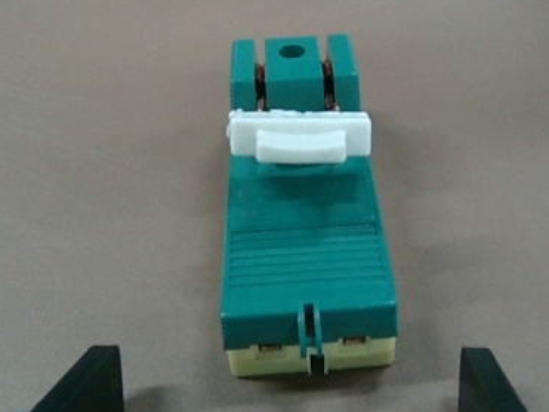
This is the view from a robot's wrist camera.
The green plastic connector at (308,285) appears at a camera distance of 0.14 metres.
